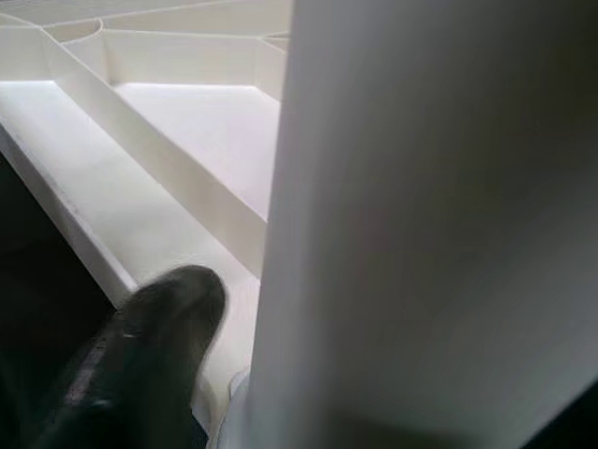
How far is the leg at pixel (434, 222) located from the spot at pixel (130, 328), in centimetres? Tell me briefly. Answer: Straight line: 4.6 cm.
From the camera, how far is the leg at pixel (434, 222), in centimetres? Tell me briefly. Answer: It's about 4.8 cm away.
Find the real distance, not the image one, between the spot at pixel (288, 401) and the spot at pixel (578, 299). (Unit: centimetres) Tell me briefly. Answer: About 4.6 cm.
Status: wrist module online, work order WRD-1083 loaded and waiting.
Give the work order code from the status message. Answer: WRD-1083
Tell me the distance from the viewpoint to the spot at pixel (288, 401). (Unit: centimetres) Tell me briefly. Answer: Estimated at 7.0 cm.
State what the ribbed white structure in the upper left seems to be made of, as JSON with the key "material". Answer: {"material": "plastic"}
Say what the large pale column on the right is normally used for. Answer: holding up furniture
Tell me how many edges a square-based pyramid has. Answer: eight
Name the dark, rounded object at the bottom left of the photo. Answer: a gripper finger
